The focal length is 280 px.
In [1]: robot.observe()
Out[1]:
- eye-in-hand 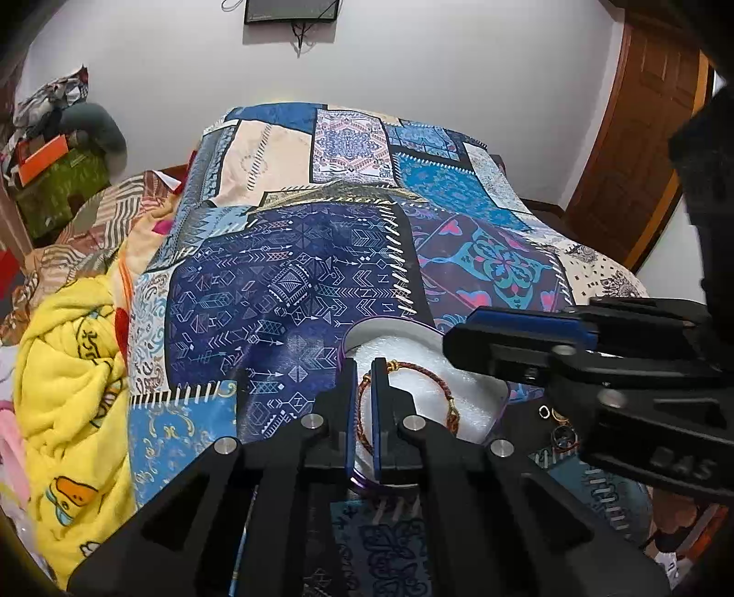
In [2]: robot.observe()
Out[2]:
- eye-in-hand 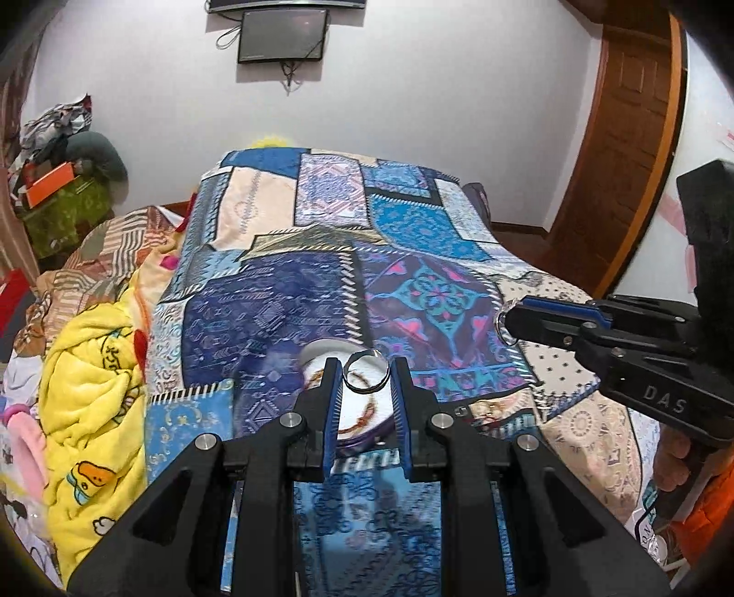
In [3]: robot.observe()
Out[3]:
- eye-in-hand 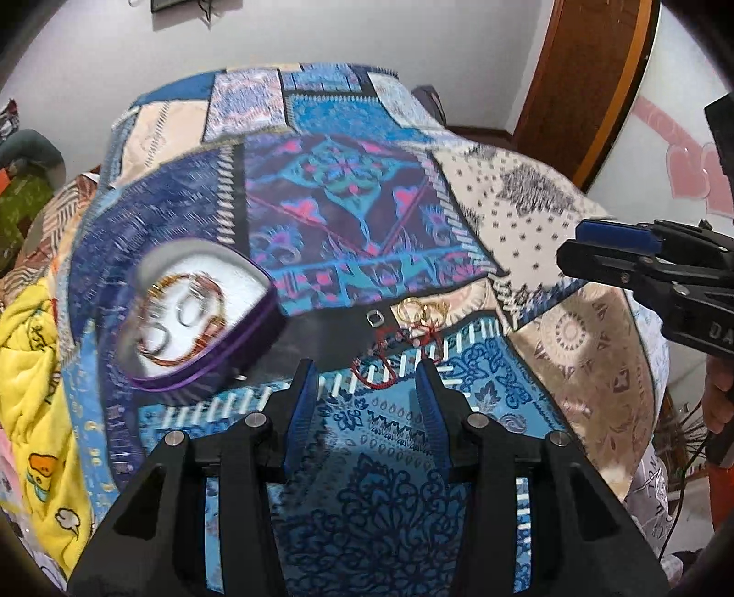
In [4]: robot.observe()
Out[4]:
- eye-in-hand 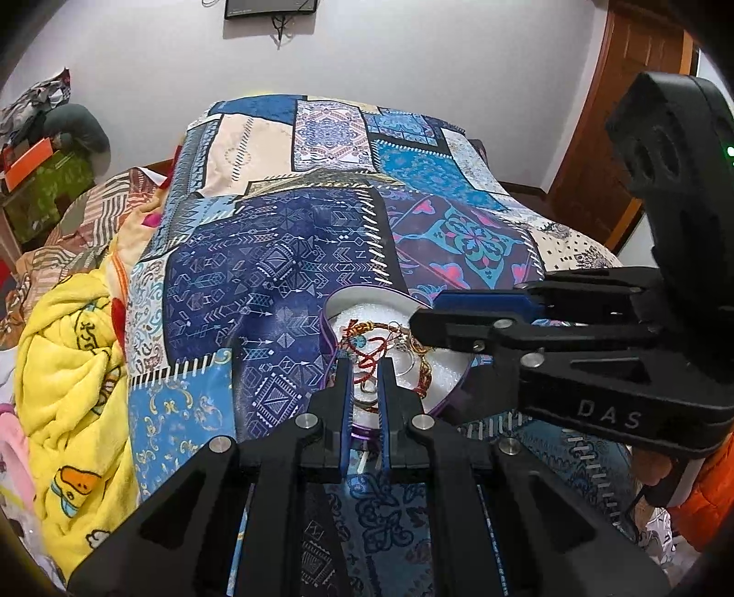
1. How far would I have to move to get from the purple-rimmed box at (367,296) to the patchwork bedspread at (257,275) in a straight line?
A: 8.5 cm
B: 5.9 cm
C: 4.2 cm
A
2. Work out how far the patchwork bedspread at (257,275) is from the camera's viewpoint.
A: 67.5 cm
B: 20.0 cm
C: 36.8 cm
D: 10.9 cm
B
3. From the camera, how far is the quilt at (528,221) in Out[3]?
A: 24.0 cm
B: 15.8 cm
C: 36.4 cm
A
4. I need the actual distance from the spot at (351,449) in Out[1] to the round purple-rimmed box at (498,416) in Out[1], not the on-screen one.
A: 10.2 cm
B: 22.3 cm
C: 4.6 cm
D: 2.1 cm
A
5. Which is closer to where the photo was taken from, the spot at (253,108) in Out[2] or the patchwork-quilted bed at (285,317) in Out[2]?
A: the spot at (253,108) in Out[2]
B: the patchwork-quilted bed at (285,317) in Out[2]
B
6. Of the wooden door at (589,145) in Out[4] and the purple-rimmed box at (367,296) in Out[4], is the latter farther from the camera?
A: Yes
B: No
B
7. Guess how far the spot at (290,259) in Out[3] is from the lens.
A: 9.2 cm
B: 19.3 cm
B
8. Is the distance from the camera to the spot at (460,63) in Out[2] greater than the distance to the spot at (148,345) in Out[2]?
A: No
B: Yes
B
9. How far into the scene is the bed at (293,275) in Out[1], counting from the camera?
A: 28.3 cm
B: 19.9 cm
B
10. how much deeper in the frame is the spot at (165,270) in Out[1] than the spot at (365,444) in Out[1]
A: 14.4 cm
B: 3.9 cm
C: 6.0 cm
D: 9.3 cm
D
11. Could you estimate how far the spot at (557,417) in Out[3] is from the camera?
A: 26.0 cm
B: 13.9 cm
B
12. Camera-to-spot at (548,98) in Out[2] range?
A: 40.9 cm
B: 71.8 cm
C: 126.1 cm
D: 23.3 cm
C
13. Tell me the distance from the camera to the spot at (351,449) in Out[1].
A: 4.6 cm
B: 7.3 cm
B
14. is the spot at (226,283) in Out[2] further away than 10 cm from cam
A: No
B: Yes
B
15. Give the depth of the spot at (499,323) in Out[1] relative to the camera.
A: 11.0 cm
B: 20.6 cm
A
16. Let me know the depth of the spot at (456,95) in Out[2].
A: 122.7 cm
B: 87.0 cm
A
